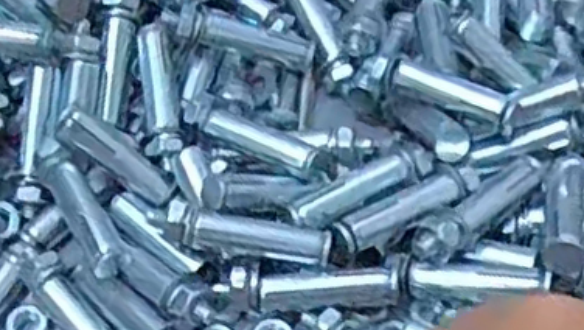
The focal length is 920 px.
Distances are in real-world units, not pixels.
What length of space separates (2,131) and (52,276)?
59 mm

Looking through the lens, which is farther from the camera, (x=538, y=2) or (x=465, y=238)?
(x=538, y=2)

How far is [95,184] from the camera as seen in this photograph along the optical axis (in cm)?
30.7

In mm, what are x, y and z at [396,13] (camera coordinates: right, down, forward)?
(40, -59, 359)

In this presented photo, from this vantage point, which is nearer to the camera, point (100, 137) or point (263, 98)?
point (100, 137)

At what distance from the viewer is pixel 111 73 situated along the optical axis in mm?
322

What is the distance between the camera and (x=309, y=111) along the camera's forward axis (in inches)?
13.50

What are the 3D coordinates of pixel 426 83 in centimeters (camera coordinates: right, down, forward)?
(4.5, -2.7, 31.4)

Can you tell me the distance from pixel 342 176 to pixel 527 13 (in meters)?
0.098

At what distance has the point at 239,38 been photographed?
13.76 inches

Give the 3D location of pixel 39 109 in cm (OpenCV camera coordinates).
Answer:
(-8.6, -1.9, 30.9)

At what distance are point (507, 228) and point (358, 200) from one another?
4.9 cm

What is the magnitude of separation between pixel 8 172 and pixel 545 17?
0.197 metres

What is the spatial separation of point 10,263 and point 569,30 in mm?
212

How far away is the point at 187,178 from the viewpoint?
29.7 centimetres

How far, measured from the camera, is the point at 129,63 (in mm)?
328

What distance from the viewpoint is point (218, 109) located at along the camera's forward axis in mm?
318

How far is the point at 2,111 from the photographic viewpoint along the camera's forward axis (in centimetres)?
31.3

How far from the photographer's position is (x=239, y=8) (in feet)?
1.166

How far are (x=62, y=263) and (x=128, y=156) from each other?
0.042 meters

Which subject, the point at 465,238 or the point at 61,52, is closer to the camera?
the point at 465,238
